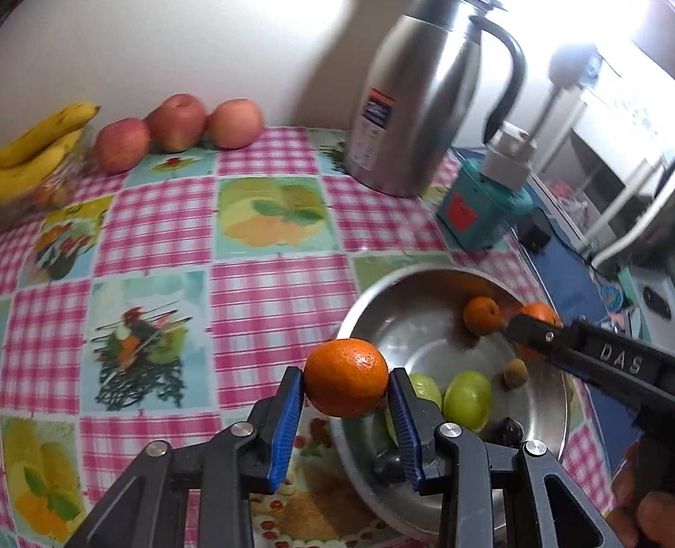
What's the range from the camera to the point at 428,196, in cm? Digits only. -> 37.1
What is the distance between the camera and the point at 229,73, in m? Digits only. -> 0.310
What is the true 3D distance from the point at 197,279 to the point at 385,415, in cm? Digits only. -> 18.7
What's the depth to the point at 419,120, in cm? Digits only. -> 27.2
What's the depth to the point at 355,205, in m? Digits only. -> 0.319
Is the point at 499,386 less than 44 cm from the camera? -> Yes
